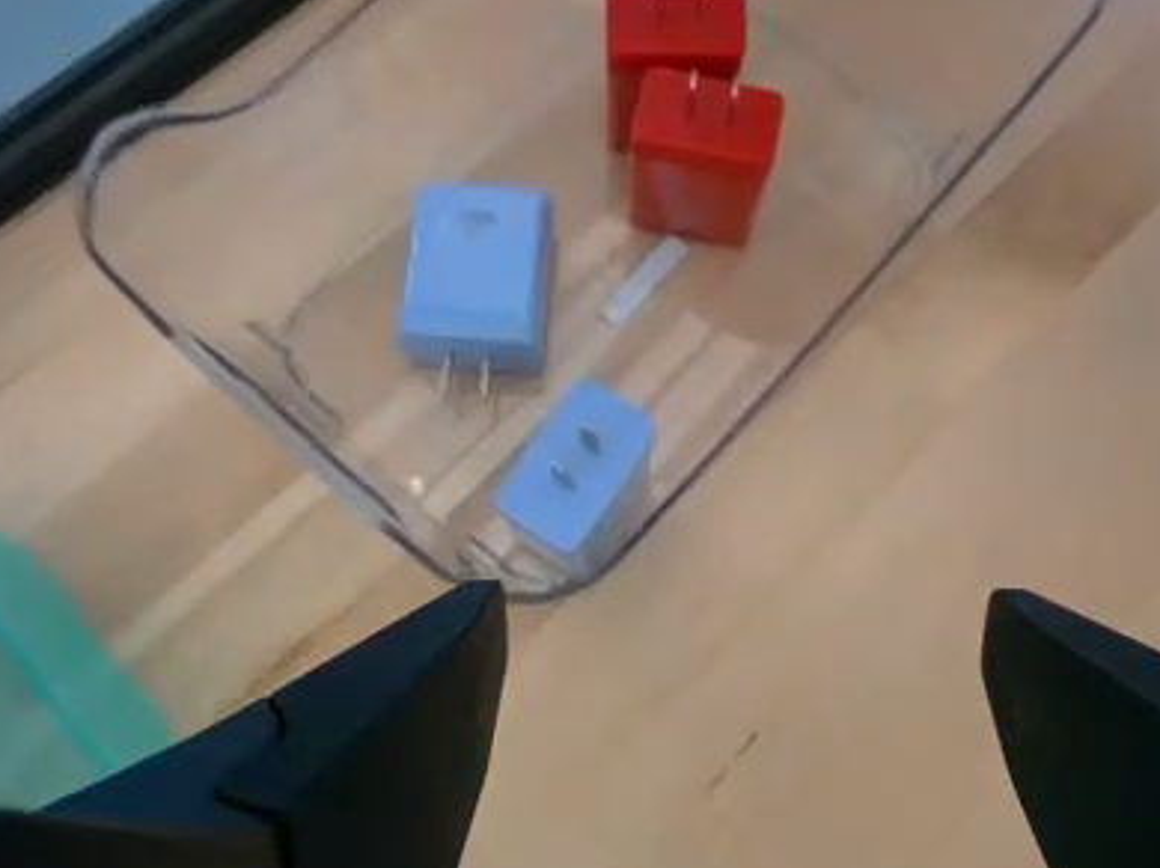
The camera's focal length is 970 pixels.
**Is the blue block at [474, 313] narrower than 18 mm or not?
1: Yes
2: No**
2

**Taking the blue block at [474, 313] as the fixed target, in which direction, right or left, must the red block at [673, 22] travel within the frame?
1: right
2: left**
2

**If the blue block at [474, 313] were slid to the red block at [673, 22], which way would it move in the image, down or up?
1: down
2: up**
2

